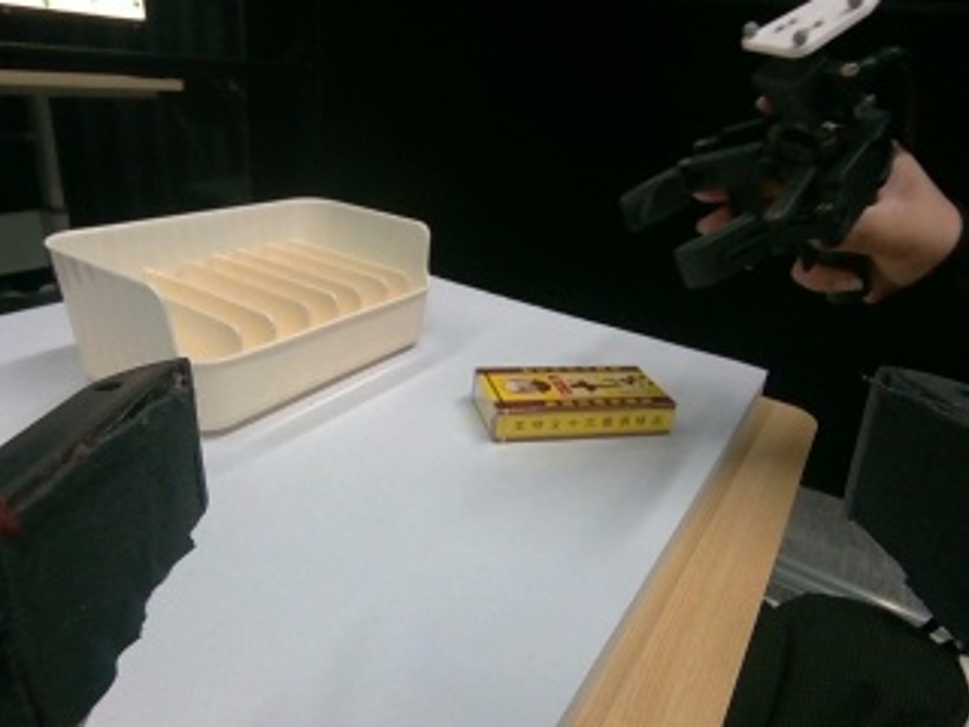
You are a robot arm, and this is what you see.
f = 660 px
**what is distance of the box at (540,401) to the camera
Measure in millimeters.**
Around 409 mm.

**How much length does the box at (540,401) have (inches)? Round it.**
My estimate is 5 in.

